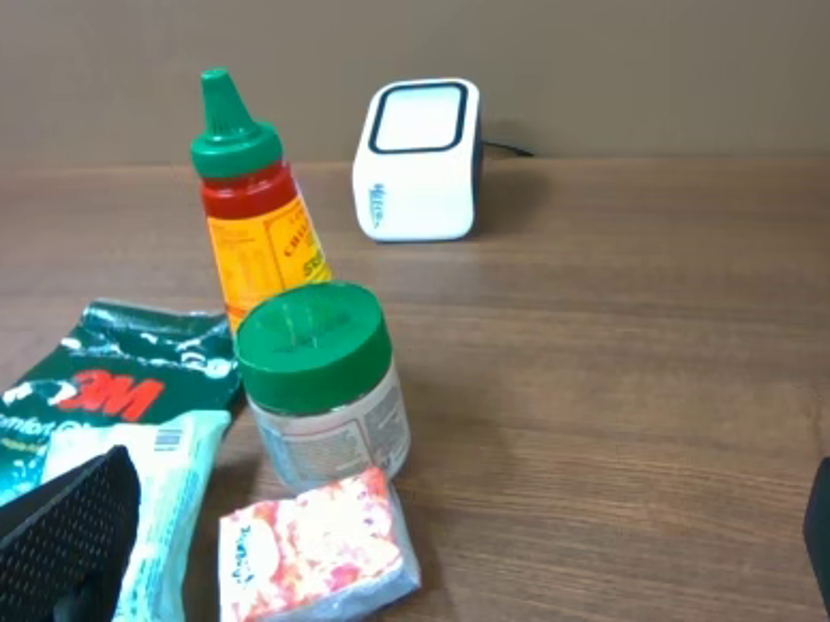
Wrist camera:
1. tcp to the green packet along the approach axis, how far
26.1 centimeters
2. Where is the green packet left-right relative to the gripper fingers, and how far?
left: 19.6 centimeters
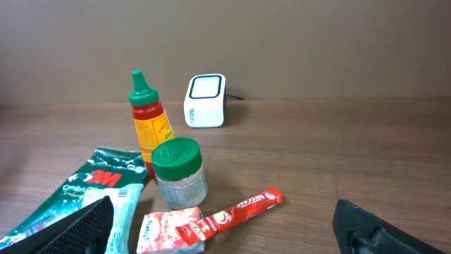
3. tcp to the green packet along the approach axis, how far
26.2 centimeters
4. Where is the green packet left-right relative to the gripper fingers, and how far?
left: 19.6 centimeters
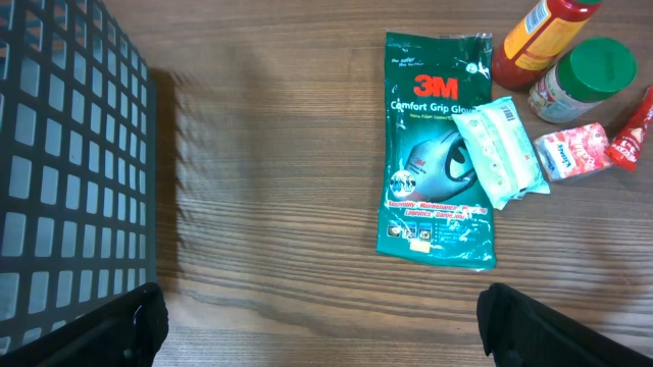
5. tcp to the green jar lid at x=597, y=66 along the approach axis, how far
29.4 centimeters
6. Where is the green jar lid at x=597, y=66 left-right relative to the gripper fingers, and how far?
right: 28.4 centimeters
